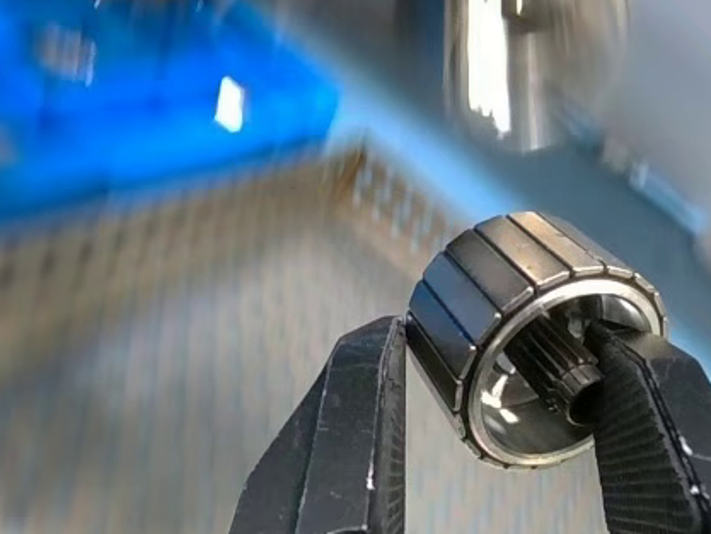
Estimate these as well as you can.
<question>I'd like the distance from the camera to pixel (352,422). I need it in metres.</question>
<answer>0.073m.</answer>
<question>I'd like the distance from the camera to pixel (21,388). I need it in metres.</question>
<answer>0.205m.</answer>
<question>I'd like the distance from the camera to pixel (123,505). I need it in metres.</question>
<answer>0.192m.</answer>
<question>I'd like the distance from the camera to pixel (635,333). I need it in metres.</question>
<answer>0.086m.</answer>
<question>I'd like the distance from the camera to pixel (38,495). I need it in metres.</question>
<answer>0.186m.</answer>
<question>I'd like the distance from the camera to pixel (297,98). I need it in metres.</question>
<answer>0.343m.</answer>
